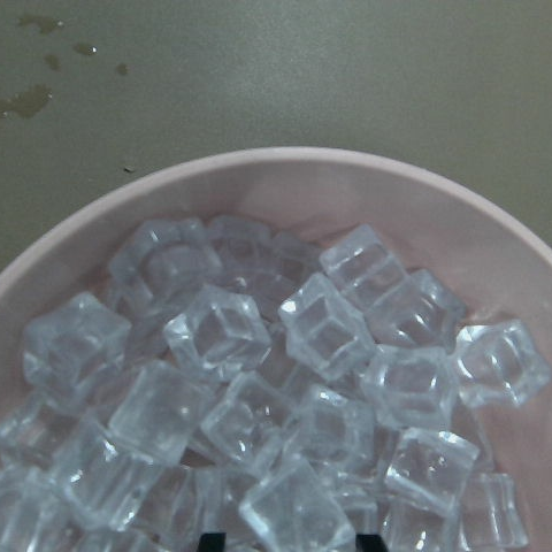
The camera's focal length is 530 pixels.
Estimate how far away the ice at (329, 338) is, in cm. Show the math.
Physical size ≈ 3.1 cm
Opposite edges: (290, 298), (357, 367)
Size in pixels = sqrt((357 - 290)^2 + (367 - 298)^2) = 96 px
Depth = focal length * physical size / size in pixels = 530 * 3.1 / 96 = 17.1 cm
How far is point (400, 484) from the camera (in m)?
0.166
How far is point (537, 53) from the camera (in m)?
0.265
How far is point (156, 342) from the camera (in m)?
0.155
